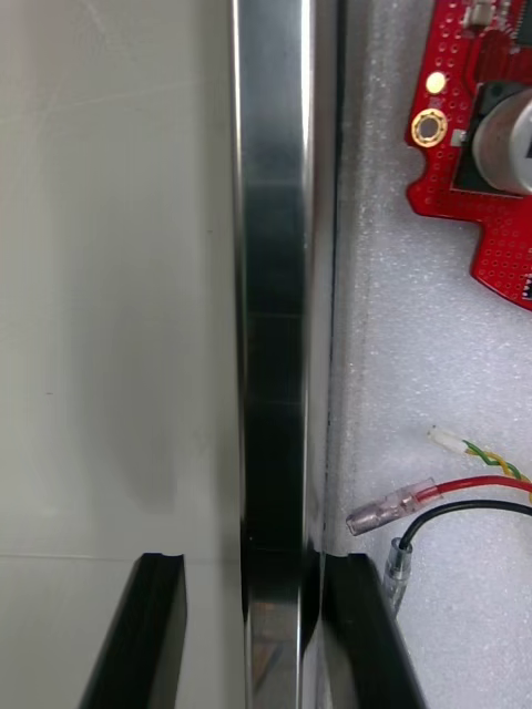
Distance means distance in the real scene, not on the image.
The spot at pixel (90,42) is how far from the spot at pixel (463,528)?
Straight-line distance, the spot at pixel (463,528) to the spot at pixel (90,42): 13.5 cm.

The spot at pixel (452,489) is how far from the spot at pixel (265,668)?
Straight-line distance, the spot at pixel (265,668) to the spot at pixel (452,489): 5.6 cm.

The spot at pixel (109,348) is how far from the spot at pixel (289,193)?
Straight-line distance, the spot at pixel (289,193) to the spot at pixel (109,348): 6.1 cm.

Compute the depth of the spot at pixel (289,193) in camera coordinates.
The spot at pixel (289,193) appears at a camera distance of 6.2 cm.

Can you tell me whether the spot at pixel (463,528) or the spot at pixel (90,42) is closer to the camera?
Of the spot at pixel (90,42) and the spot at pixel (463,528), the one nearer the lens is the spot at pixel (90,42).

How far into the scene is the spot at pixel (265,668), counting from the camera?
From the lens, the spot at pixel (265,668) is about 8.7 cm away.

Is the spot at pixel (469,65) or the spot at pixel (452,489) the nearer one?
Of the spot at pixel (469,65) and the spot at pixel (452,489), the one in front from the camera's view is the spot at pixel (469,65).

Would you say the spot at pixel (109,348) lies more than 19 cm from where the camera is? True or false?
false

